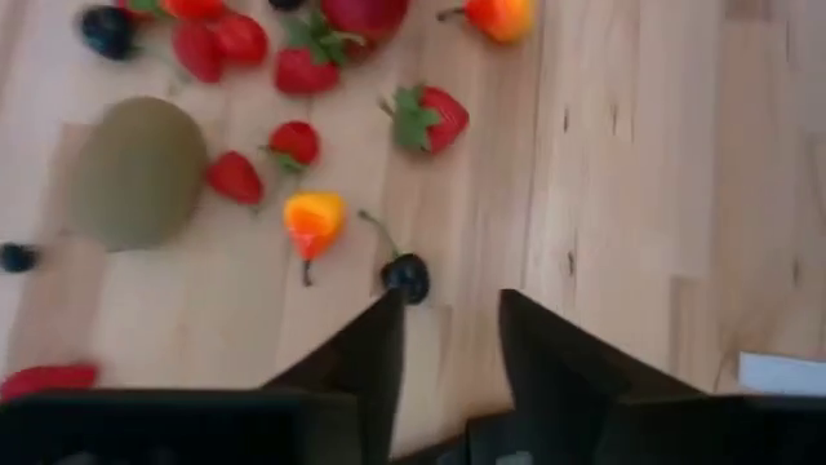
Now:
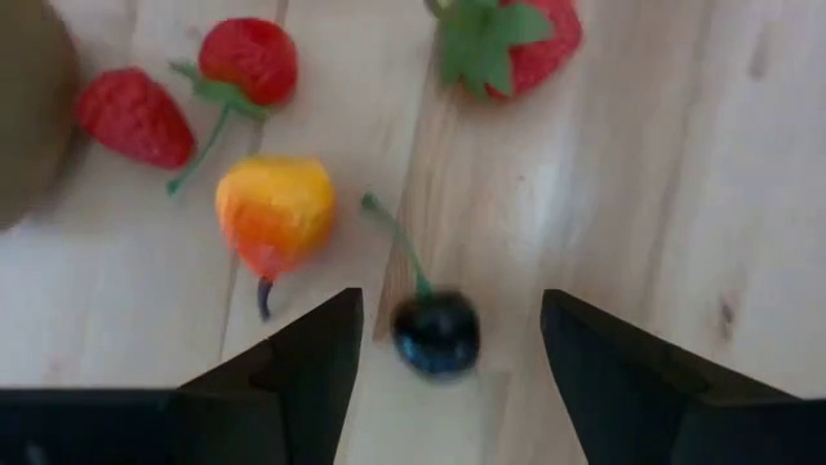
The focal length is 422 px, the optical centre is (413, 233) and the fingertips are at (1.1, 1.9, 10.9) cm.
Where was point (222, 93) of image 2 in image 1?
[282, 160]
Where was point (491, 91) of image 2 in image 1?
[423, 149]
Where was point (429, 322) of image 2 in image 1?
[399, 269]
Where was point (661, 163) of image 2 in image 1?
[523, 180]
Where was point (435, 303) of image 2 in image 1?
[402, 261]
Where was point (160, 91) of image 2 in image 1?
[247, 162]
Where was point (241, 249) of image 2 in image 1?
[298, 237]
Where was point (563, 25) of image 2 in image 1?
[451, 115]
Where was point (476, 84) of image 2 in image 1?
[416, 146]
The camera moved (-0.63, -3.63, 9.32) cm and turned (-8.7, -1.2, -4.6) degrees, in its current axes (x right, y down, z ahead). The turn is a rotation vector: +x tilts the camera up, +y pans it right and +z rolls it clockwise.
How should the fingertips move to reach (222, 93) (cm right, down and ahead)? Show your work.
Same point in image 1: (282, 160)
Lens distortion: small
Without the rotation = (282, 160) rotated by (8.7, 1.2, 4.6) degrees = (296, 82)
Disparity in x = 296 − 222 = 74 px
Pixels from centre = 296 − 413 = -117 px
Depth = (focal length × move right − pixels from centre × move ahead) / disparity = (422 × (-0.63) − (-117) × 9.32) / 74 = (-265.86 − (-1090.44)) / 74 = 824.58 / 74 = 11.1 cm
Right of the camera = (x − centre x) × depth / focal length = (222 − 413) × 11.1 / 422 = -5.0 cm
Down from the camera = (y − centre y) × depth / focal length = (93 − 233) × 11.1 / 422 = -3.7 cm
From the fingertips = (right, down, depth) − fingertips = (-5.0, -3.7, 11.1) − (1.1, 1.9, 10.9) = (-6.1, -5.6, 0.2) cm
Would closing now pinch that exact spot? no
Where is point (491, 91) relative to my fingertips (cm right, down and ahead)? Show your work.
Same point in image 1: (423, 149)
Lens distortion: small
Without the rotation = (423, 149) rotated by (8.7, 1.2, 4.6) degrees = (442, 81)
Disparity in x = 442 − 491 = -49 px
Pixels from centre = 442 − 413 = 29 px
Depth = (focal length × move right − pixels from centre × move ahead) / disparity = (422 × (-0.63) − 29 × 9.32) / (-49) = (-265.86 − 270.28) / (-49) = -536.14 / (-49) = 10.9 cm
Right of the camera = (x − centre x) × depth / focal length = (491 − 413) × 10.9 / 422 = 2.0 cm
Down from the camera = (y − centre y) × depth / focal length = (91 − 233) × 10.9 / 422 = -3.7 cm
From the fingertips = (right, down, depth) − fingertips = (2.0, -3.7, 10.9) − (1.1, 1.9, 10.9) = (0.9, -5.6, 0.0) cm
Would closing now pinch that exact spot? no
